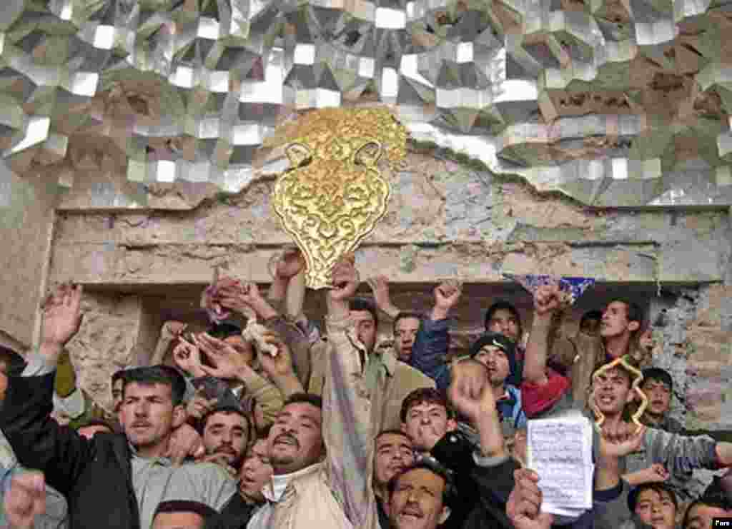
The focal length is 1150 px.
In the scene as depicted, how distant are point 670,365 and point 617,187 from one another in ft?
3.86

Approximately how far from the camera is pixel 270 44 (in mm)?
7586

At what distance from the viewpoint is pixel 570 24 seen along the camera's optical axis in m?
6.99

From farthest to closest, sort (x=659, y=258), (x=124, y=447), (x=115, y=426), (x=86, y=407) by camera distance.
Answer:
(x=659, y=258) → (x=86, y=407) → (x=115, y=426) → (x=124, y=447)

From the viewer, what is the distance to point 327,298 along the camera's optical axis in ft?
12.9

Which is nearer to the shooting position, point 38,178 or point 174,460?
point 174,460

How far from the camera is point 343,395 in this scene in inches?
147

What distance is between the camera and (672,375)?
690cm

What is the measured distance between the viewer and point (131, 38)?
7.15 m

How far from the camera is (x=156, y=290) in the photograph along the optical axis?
773 cm

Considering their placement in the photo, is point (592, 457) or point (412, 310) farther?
point (412, 310)

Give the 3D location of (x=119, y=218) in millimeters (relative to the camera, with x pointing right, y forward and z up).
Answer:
(-1663, 7734, 314)

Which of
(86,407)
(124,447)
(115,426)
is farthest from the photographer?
(86,407)

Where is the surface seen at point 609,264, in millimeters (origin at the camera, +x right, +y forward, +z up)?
(1538, 7234, 0)

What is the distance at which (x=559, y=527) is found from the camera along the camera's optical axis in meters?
3.79

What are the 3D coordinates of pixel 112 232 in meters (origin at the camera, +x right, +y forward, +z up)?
(-1.71, 7.71, 0.22)

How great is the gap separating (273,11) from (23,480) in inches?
180

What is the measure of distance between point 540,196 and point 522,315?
32.5 inches

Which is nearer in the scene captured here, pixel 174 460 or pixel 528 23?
pixel 174 460

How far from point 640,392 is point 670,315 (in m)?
2.54

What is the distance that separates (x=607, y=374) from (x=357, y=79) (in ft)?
11.6

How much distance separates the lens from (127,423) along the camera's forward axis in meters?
3.98

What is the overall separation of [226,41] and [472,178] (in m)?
1.83
